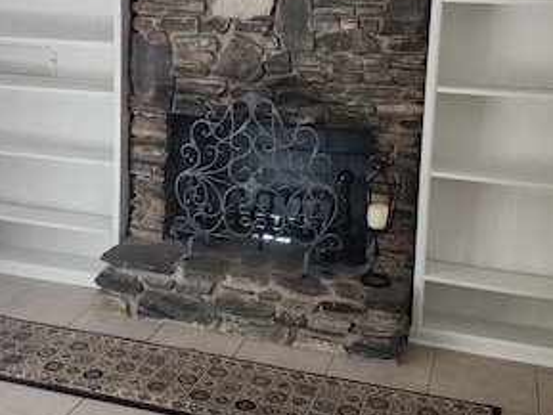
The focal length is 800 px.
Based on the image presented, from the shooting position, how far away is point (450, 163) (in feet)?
12.2

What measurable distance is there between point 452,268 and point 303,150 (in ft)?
2.81

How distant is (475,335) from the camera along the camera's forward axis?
3.68 meters

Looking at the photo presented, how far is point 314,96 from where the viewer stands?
3.75 metres

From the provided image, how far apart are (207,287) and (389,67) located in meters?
1.30

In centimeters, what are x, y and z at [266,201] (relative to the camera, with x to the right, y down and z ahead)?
(-5, -3, 382)

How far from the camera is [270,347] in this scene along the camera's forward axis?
11.8ft

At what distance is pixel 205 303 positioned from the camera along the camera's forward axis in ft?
12.1

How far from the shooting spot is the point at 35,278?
4.25m

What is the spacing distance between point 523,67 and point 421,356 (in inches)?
52.5

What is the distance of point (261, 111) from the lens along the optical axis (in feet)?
12.3

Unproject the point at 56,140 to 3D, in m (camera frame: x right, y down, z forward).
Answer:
(-1.20, -0.36, 4.26)

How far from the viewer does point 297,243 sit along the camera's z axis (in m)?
3.82

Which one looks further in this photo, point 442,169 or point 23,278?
point 23,278

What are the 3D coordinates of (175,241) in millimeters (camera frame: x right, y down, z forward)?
(-512, 169, 4032)

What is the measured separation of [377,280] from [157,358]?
1026mm

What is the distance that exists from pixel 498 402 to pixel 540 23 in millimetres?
1590

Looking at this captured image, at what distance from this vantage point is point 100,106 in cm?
415

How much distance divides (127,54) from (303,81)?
0.91 m

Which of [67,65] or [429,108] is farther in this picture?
[67,65]
